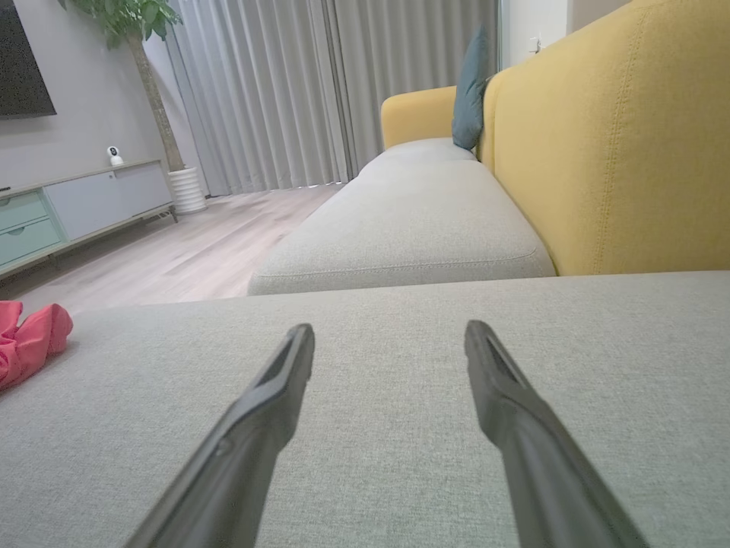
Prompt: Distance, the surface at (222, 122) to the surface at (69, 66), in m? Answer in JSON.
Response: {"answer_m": 1.35}

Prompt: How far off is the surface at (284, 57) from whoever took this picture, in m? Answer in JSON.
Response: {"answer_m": 3.57}

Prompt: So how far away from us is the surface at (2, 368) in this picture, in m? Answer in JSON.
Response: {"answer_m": 0.36}

